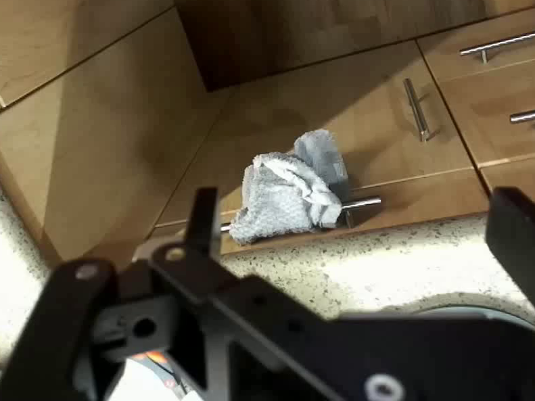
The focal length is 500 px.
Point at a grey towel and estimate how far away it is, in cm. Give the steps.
Position in the image: (289, 195)
Endpoints: (241, 194), (348, 174)
Apparent size = sqrt((348 - 241)^2 + (194 - 174)^2) = 109 px
Actual size ≈ 12.3 cm
Depth = focal length * actual size / apparent size = 500 * 12.3 / 109 = 56.4 cm
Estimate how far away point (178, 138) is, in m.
1.007
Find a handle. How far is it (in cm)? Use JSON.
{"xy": [366, 203], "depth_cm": 51.3}
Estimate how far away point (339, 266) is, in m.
0.458
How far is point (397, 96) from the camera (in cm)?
82.0
